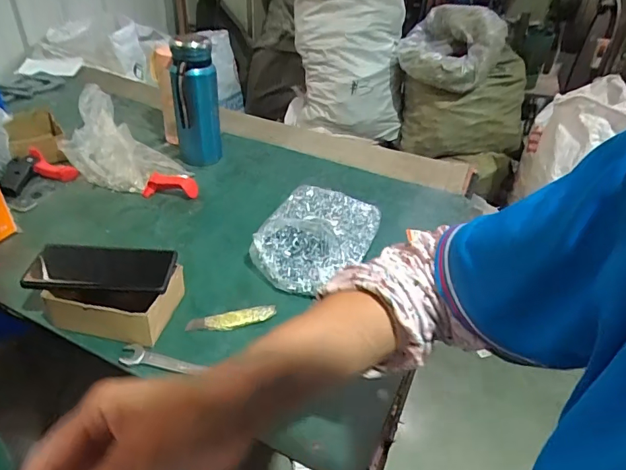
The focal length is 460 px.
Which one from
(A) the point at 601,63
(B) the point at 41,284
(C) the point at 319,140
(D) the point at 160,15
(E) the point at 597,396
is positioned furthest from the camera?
(D) the point at 160,15

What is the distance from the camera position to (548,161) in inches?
43.40

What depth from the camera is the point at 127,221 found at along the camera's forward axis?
2.276 ft

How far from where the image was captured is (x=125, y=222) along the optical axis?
2.265ft

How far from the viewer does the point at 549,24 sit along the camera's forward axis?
3.844 ft

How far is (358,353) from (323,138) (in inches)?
29.83

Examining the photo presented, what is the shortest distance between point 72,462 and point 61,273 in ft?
1.011

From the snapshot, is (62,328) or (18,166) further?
(18,166)

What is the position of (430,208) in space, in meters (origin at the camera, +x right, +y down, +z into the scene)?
(0.224, -0.050, 0.877)

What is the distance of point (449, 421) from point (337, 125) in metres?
1.147

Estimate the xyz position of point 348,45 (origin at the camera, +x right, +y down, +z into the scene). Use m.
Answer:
(0.111, -0.587, 1.416)

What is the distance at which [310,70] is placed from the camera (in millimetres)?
1592

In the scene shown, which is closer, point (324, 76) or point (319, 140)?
point (319, 140)

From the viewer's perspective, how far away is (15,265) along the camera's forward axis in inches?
22.07

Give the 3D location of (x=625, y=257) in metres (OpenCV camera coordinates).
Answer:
(0.143, 0.010, 0.210)

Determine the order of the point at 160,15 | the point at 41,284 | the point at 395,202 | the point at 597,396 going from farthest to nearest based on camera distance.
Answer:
the point at 160,15
the point at 395,202
the point at 41,284
the point at 597,396

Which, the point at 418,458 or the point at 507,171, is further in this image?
the point at 507,171

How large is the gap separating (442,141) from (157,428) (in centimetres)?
165.1

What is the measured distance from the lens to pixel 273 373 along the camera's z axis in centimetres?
27.7

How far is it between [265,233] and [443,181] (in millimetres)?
429

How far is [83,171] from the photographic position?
28.51 inches

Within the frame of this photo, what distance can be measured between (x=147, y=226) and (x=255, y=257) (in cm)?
18.6

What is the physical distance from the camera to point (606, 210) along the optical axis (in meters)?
0.221
